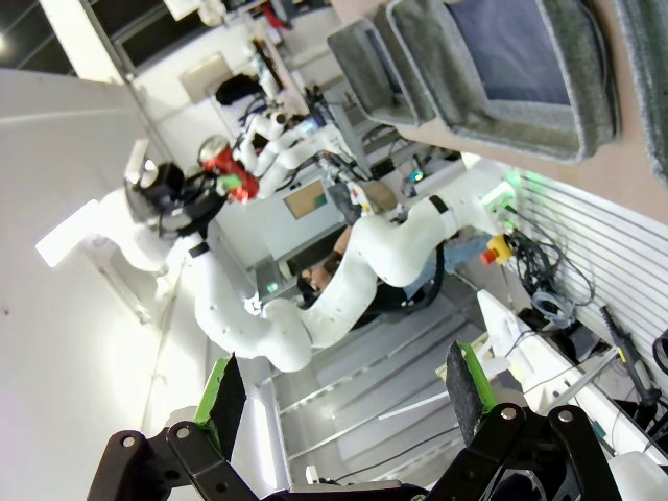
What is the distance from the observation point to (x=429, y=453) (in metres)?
2.912

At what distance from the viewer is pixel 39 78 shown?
240.2 centimetres

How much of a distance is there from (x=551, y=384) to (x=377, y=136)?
1.871 metres

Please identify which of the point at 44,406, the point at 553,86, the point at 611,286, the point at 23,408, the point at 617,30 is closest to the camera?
the point at 617,30

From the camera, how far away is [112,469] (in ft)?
0.247

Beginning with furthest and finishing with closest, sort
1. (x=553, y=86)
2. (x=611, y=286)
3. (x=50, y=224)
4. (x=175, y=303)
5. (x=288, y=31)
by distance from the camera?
(x=288, y=31)
(x=175, y=303)
(x=50, y=224)
(x=611, y=286)
(x=553, y=86)

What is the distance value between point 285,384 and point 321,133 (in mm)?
2962

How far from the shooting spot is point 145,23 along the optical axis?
4.512 meters

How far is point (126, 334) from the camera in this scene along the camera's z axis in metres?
2.313

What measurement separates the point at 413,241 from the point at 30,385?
5.818 feet

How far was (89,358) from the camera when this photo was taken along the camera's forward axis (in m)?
1.826

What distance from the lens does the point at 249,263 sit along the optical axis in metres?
6.372

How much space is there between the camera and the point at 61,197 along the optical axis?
7.413 feet

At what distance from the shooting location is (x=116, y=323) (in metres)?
2.274

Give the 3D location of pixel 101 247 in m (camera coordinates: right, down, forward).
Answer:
(-1.739, -0.085, 2.517)

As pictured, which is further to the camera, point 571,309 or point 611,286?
point 571,309

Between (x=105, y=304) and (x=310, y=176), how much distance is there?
5.728 ft

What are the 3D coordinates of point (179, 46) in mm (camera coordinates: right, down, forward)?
(-2320, -3205, 4816)

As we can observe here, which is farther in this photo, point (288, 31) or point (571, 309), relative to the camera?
point (288, 31)

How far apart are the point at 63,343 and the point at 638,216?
236.8 centimetres

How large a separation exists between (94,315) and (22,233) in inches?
27.71

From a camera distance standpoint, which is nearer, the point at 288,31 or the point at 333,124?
the point at 333,124

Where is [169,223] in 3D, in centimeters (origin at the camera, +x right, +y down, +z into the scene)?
(-28.2, -6.1, 61.8)
